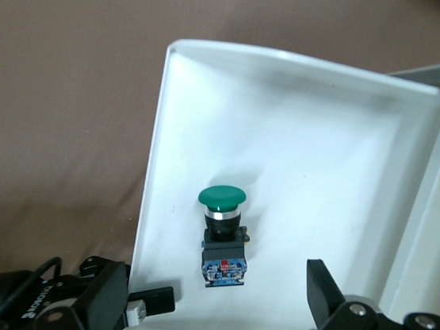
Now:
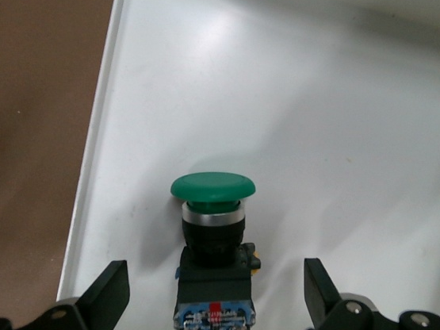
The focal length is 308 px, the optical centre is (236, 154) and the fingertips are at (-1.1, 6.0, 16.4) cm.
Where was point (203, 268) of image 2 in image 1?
[217, 242]
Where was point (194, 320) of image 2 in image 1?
[213, 269]
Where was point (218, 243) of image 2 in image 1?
[225, 228]
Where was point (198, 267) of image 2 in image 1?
[214, 241]
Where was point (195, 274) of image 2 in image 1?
[213, 245]
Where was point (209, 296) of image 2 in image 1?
[221, 256]
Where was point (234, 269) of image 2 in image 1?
[234, 242]
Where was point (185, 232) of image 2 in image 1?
[206, 221]
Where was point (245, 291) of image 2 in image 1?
[241, 254]
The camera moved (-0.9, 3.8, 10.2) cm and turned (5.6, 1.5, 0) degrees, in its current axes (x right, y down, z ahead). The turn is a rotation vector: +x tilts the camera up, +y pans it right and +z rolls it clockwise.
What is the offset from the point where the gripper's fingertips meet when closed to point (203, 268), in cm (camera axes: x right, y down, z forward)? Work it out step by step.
Same point in image 1: (217, 242)
Lens distortion: small
Corrected for the turn = (217, 242) rotated by (-5.6, -1.5, 0) degrees = (208, 276)
Shift in y = 276 - 268 = 8 px, too small to triangulate
Estimated depth ≈ 16.1 cm
Right of the camera = (x - centre x) · depth / focal length = (203 - 236) · 16.1 / 308 = -1.7 cm
Down from the camera = (y - centre y) · depth / focal length = (268 - 154) · 16.1 / 308 = 6.0 cm
Offset = (right, down, depth) - fingertips = (-1.7, 6.0, 16.1) - (-1.1, 6.0, 16.4) = (-0.6, 0.0, -0.3) cm
If I closed now, would that point be between the fingertips? yes
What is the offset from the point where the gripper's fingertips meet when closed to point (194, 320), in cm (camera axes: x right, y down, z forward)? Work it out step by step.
Same point in image 1: (213, 269)
Lens distortion: small, but the parallax is too slight for a reliable depth
Estimated depth ≈ 14.7 cm
Right of the camera = (x - centre x) · depth / focal length = (194 - 236) · 14.7 / 308 = -2.0 cm
Down from the camera = (y - centre y) · depth / focal length = (320 - 154) · 14.7 / 308 = 7.9 cm
Offset = (right, down, depth) - fingertips = (-2.0, 7.9, 14.7) - (-1.1, 6.0, 16.4) = (-0.9, 1.9, -1.7) cm
If I closed now, would that point be between the fingertips? no
